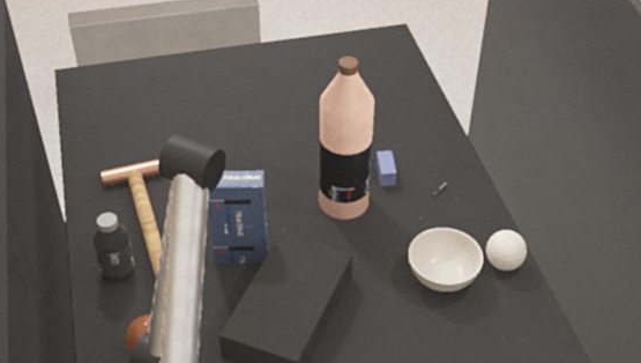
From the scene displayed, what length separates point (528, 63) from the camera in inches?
76.61

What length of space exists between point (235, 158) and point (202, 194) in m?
0.676

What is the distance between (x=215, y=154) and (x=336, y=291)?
46.6 centimetres

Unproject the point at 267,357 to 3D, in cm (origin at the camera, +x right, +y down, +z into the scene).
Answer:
(-7.8, 26.0, 138.4)

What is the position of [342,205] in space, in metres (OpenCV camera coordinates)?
(0.038, 0.041, 1.622)

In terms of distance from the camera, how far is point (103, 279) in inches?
60.92

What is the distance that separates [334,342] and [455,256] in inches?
10.51

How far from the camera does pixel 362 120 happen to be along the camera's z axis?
1.496m

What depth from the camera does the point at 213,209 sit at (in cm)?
147.9

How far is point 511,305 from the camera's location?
150.7cm

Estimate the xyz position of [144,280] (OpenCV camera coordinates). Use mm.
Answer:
(-287, 162, 1546)

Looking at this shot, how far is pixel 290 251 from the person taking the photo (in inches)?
59.61

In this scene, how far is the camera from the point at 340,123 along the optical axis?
1493mm

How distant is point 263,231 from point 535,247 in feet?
2.644

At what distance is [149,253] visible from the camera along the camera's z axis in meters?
1.564

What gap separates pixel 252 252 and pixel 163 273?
42.0 centimetres

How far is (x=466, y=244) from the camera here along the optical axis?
1556 mm
